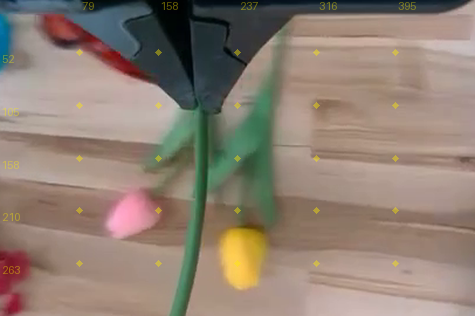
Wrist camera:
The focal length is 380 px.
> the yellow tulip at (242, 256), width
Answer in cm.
I'd say 3.5cm.
